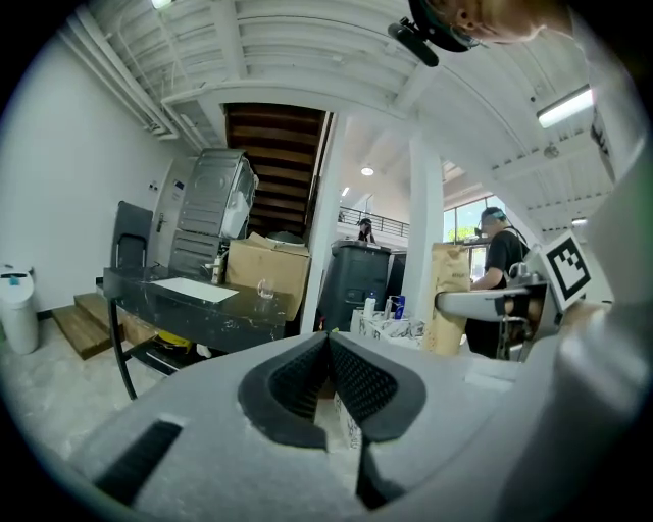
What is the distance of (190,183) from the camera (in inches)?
42.69

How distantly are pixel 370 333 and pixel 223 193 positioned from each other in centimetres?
154.5

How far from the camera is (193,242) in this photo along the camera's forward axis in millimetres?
1095

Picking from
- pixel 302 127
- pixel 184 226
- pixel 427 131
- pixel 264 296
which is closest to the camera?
pixel 264 296

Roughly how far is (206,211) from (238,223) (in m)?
0.31

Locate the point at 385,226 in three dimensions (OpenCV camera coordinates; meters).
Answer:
(1.953, -0.988, 4.957)

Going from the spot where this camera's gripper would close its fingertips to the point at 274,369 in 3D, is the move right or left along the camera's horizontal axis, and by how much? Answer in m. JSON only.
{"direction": "left", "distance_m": 0.031}

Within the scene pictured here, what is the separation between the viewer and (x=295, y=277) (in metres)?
0.96

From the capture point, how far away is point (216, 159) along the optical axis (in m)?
1.13

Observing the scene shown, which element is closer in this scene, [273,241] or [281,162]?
[273,241]

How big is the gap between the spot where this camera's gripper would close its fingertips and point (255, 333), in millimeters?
485

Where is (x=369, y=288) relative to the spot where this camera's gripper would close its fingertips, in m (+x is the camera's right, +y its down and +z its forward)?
(0.385, 0.241, 1.264)

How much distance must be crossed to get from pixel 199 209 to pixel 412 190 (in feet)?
6.67

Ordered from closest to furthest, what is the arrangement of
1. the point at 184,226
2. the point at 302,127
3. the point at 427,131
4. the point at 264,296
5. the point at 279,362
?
the point at 279,362
the point at 264,296
the point at 184,226
the point at 427,131
the point at 302,127

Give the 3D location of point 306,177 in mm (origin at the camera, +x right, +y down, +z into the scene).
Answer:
(-304, -1164, 2136)

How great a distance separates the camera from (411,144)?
55.27 inches

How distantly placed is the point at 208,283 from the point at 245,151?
1.23 meters

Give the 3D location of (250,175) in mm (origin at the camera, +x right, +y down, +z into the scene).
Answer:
(-825, -867, 1453)

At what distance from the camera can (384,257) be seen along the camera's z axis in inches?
56.18

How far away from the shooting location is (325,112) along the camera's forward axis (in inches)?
55.55

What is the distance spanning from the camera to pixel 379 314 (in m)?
1.01

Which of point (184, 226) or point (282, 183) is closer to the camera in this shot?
point (184, 226)

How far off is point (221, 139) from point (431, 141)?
274.6 cm

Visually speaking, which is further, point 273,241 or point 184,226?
point 273,241

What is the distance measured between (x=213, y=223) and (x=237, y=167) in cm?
55.3

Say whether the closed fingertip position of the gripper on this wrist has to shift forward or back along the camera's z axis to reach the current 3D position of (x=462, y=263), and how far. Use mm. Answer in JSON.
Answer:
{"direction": "forward", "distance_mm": 41}

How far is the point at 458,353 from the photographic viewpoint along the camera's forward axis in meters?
0.14
